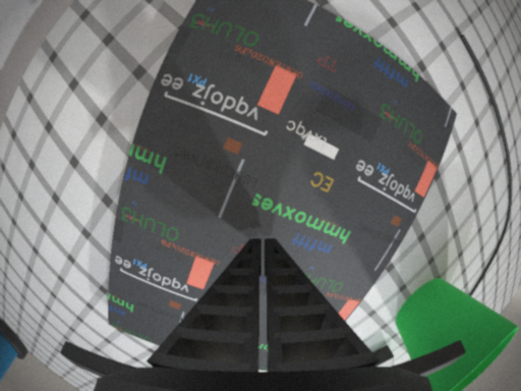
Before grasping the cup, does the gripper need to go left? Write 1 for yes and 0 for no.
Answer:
0
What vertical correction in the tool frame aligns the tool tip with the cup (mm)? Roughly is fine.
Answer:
Down 57 millimetres.
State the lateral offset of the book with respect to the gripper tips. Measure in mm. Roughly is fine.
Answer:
Right 3 millimetres.
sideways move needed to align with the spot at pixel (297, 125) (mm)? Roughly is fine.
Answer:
Right 15 millimetres.
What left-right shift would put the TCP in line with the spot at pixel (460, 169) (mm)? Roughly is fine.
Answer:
Right 148 millimetres.
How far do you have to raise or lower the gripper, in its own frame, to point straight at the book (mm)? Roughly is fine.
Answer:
Up 36 millimetres.
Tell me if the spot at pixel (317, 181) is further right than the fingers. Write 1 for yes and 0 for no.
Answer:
1
